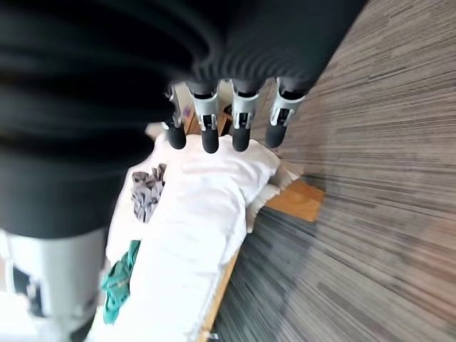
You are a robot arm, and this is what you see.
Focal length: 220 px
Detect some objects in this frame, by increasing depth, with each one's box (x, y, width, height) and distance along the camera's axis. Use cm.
white cloth: [107, 135, 173, 207], 63.1 cm
teal scrunchie: [100, 240, 40, 84], 71.7 cm
wooden bed frame: [185, 109, 139, 233], 75.2 cm

